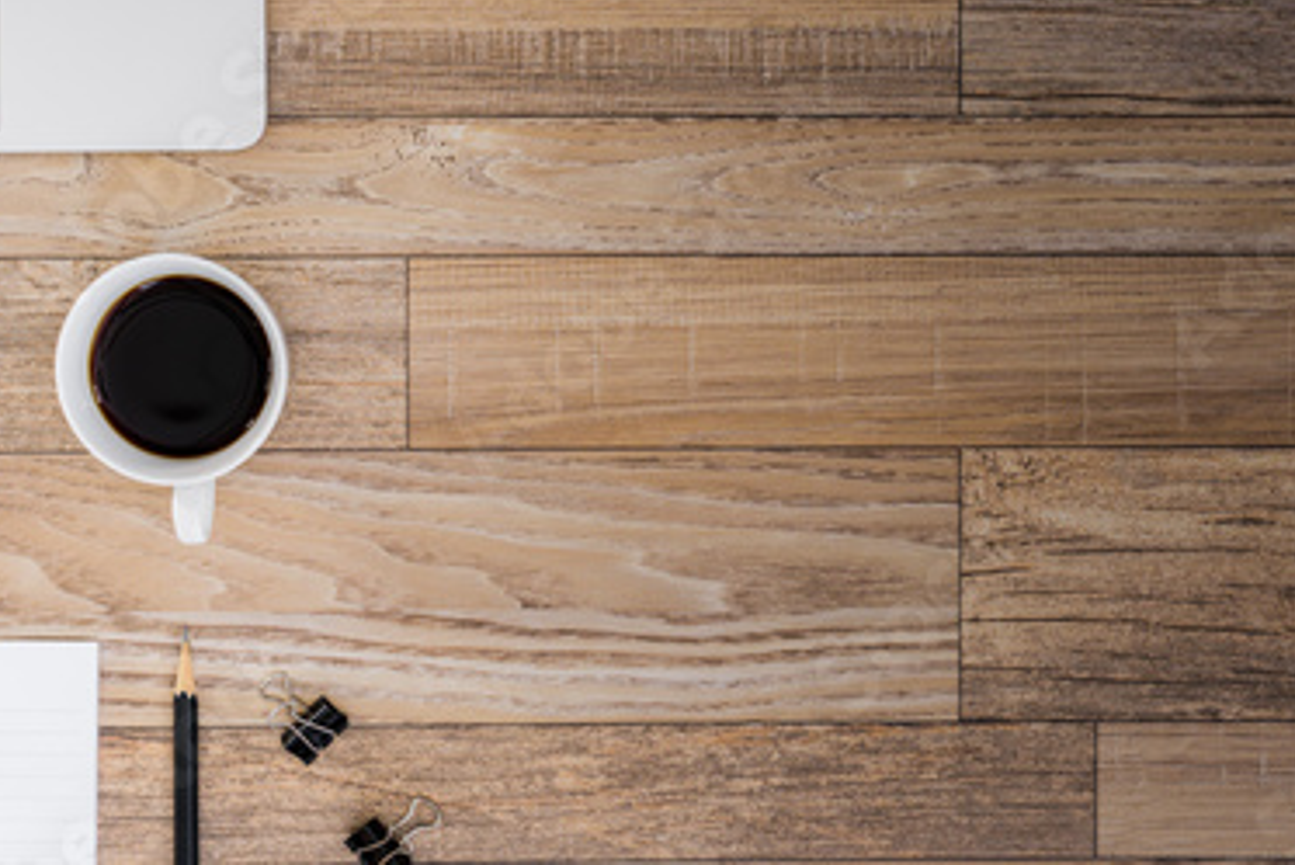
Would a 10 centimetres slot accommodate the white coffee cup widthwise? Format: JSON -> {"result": true}
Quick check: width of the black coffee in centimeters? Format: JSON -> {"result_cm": 5.6}
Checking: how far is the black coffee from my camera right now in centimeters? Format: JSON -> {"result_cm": 60.8}
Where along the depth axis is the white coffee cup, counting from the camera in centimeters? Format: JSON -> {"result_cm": 59.5}
